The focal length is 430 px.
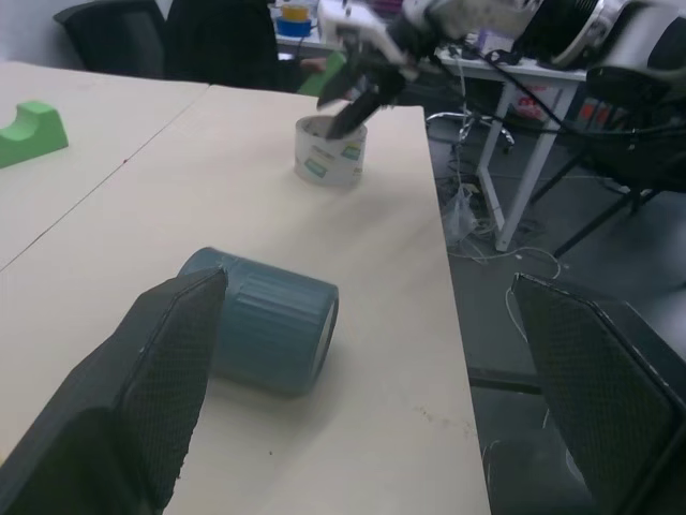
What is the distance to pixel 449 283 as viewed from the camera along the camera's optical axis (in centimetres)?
38.4

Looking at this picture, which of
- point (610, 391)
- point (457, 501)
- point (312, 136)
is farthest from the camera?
point (312, 136)

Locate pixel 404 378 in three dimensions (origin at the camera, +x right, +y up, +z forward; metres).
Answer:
(0.044, -0.085, 0.300)

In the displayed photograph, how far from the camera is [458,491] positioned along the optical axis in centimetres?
24.1

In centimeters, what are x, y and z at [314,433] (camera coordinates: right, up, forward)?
(-1.8, -10.9, 26.1)

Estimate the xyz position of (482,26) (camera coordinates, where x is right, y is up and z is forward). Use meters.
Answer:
(0.118, 0.196, 0.351)

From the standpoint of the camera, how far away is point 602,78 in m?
0.325

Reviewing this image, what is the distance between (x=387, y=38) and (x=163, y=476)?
1.260 feet

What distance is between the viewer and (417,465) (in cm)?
25.2

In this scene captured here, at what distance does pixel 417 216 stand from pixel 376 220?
49 mm

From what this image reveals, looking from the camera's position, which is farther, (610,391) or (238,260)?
(238,260)

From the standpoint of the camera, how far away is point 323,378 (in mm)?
293

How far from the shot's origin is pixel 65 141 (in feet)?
1.774

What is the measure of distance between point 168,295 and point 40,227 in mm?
432

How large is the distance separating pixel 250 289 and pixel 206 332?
0.175 metres

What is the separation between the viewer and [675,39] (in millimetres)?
301

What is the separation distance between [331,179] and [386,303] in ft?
0.671

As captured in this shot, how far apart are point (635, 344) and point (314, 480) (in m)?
0.217

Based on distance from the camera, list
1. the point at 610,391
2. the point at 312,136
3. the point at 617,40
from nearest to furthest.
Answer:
the point at 610,391 → the point at 617,40 → the point at 312,136

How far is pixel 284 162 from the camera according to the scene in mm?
550

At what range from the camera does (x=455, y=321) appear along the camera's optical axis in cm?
34.7

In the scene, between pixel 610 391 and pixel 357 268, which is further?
pixel 357 268

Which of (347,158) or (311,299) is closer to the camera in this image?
(311,299)
